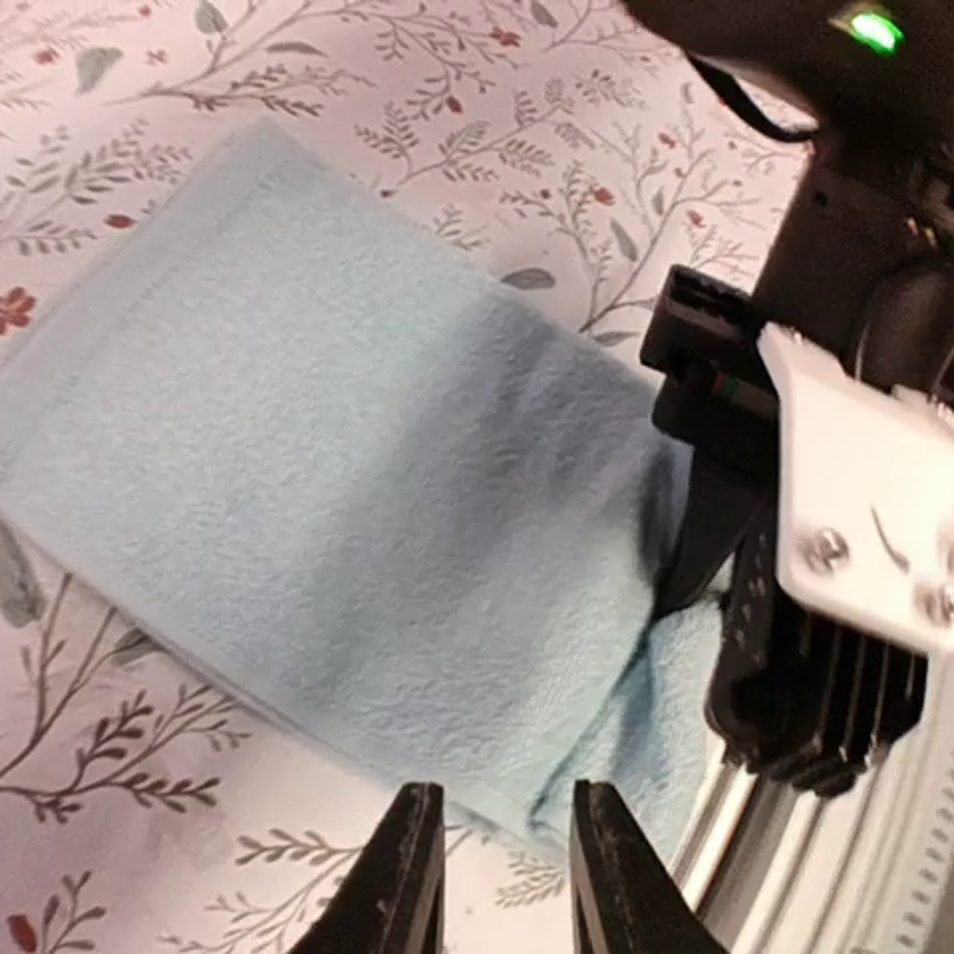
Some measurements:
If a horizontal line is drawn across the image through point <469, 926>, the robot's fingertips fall above it.
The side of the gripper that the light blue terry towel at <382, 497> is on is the left.
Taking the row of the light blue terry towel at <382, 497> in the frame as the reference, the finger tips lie below it.
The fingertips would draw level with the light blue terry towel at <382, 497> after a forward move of 11.5 cm.
